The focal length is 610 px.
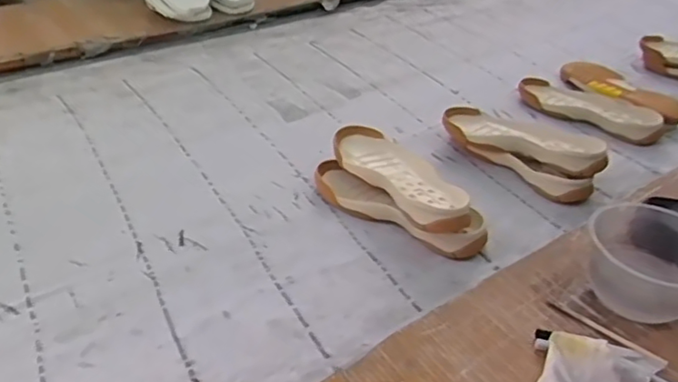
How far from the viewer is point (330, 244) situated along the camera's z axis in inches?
30.33

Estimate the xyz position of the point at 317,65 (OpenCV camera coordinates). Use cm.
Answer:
(-4.1, -24.3, 119.1)

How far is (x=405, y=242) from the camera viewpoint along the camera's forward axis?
791 mm

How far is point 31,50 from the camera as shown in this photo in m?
1.117

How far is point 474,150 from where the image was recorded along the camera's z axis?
946 mm

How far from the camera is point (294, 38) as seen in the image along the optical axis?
1269mm

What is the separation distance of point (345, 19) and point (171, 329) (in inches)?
35.76

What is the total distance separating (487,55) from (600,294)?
714 mm

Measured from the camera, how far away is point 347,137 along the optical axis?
0.892 metres

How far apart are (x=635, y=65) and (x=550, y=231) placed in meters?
0.672

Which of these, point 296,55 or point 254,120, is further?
point 296,55

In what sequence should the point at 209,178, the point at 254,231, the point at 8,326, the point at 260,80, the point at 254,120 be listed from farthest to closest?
1. the point at 260,80
2. the point at 254,120
3. the point at 209,178
4. the point at 254,231
5. the point at 8,326

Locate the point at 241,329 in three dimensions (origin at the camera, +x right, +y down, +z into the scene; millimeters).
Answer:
(-105, 149, 658)

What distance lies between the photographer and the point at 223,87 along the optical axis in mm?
1104

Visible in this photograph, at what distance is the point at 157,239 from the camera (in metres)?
0.762

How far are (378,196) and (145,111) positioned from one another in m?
0.434

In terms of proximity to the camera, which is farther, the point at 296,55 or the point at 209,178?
the point at 296,55

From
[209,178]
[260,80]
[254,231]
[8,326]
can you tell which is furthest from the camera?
[260,80]

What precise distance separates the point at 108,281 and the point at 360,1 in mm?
983

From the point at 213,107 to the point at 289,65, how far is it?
0.682 ft

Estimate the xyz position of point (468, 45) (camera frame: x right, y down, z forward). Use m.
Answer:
(0.278, -0.311, 1.315)

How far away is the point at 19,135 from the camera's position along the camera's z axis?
930 millimetres
